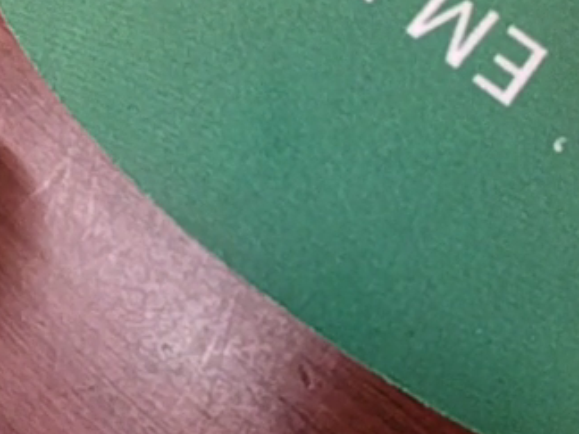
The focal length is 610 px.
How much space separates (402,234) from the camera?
8.5 centimetres

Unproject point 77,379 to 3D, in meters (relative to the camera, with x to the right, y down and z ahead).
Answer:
(-0.038, 0.028, 0.101)

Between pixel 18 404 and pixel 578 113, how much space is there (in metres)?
0.108

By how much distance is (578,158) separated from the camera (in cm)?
7.9

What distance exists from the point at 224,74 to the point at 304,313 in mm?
37

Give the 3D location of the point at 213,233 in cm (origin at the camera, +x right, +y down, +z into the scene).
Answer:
(-1.1, 0.2, 9.1)

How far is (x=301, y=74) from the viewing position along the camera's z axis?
86 millimetres

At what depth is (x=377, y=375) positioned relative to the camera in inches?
3.52

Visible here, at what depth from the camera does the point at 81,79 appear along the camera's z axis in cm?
9.4

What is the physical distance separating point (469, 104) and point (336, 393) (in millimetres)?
48

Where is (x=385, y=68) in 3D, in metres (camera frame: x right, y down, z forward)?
(0.013, -0.021, 0.084)

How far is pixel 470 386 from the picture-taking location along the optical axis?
8.4cm

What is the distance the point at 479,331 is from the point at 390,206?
2.2cm

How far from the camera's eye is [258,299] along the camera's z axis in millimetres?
92

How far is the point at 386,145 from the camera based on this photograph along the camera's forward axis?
0.084 m

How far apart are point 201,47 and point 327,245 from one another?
3.6 centimetres

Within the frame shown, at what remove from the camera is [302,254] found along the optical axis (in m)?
0.088

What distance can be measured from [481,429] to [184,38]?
0.245ft
